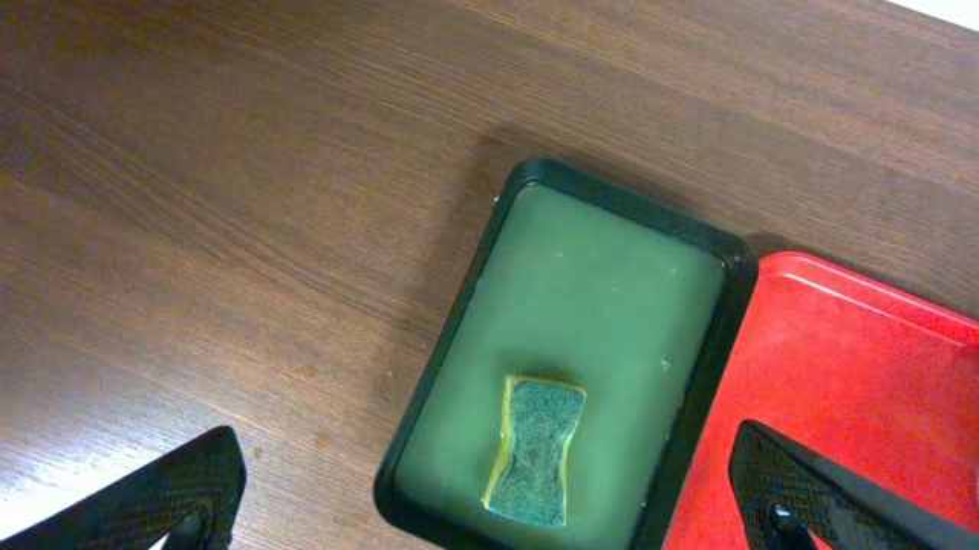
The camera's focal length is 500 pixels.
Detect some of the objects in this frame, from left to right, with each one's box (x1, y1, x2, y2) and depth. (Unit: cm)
green tray: [375, 159, 757, 548]; 35.9 cm
red tray: [665, 252, 979, 550]; 37.1 cm

